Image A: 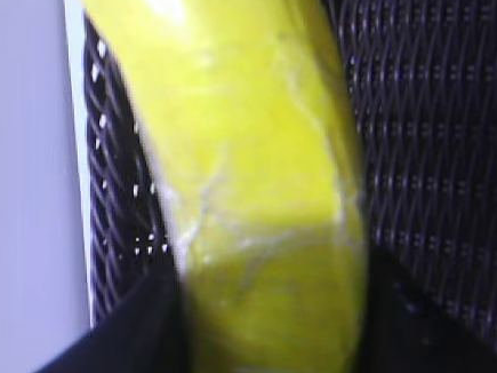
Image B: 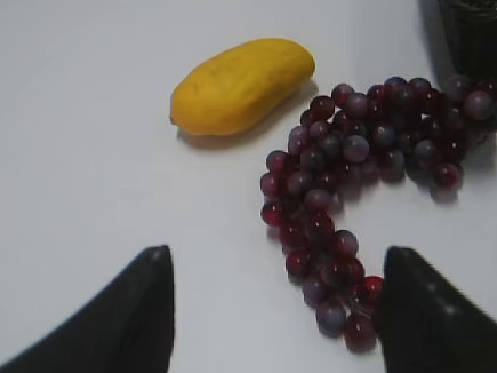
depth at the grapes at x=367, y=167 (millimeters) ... 372
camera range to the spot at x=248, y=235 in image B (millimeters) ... 380
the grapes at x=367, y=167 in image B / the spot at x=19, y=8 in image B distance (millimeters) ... 372
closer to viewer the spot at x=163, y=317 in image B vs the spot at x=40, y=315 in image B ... spot at x=163, y=317 in image B
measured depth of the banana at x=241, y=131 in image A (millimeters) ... 83
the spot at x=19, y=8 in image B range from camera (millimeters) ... 532
